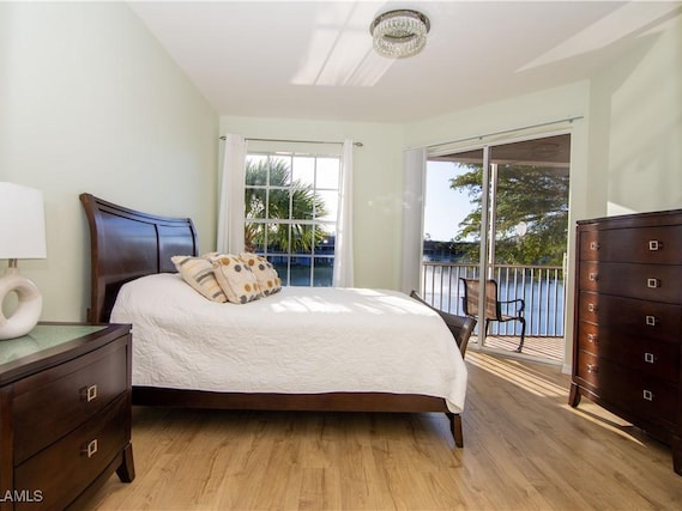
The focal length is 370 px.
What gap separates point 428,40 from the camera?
2.49 m

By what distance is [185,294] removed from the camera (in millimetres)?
2019

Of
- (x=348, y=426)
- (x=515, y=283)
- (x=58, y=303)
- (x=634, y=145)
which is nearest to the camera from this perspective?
(x=58, y=303)

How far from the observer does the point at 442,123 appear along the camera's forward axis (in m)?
3.93

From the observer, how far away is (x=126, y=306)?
1902 millimetres

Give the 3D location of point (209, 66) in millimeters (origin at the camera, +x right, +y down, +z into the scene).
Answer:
(-1054, -1514, 2937)

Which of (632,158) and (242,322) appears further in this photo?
(632,158)

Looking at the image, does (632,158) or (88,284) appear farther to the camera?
(632,158)

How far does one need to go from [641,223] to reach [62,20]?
9.98 ft

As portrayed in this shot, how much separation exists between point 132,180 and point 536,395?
3.15m

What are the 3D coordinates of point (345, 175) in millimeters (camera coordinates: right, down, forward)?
(54, -893, 4074)

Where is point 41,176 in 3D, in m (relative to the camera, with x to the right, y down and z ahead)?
(-1.34, -0.35, 1.65)

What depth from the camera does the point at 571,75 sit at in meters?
2.98

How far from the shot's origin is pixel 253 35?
247cm

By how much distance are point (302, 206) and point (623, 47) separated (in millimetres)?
3077

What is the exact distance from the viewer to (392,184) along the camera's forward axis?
426cm

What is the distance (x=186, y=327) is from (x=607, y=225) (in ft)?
8.05

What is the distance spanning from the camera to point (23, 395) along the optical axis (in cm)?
98

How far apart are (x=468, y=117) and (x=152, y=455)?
12.5 feet

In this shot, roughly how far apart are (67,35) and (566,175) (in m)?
3.74

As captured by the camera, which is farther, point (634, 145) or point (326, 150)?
point (326, 150)

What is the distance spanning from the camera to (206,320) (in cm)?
190

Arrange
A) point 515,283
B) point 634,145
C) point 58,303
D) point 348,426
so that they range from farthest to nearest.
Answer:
point 515,283
point 634,145
point 348,426
point 58,303
